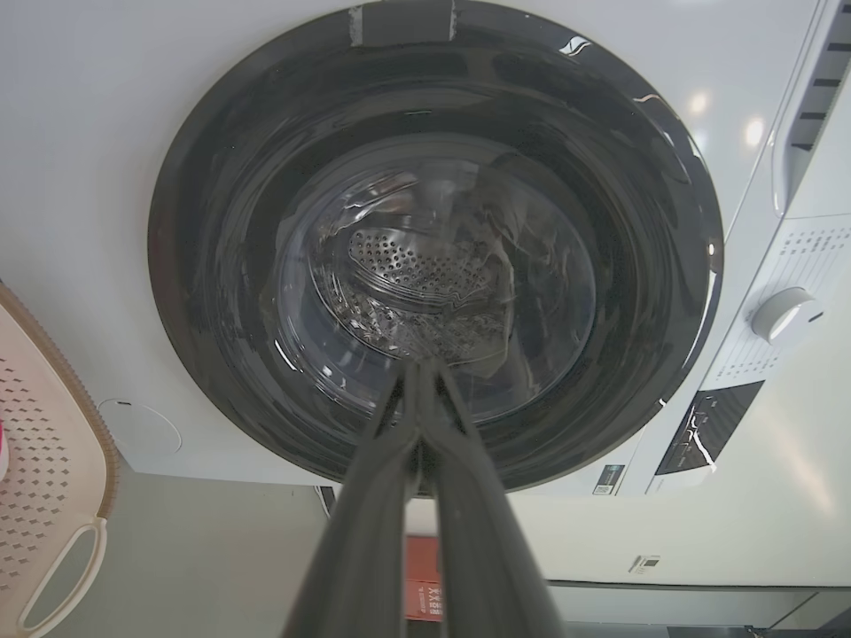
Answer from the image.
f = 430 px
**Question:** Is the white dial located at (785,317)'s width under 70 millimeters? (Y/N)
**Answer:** Y

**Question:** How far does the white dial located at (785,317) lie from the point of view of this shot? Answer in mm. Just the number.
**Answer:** 387

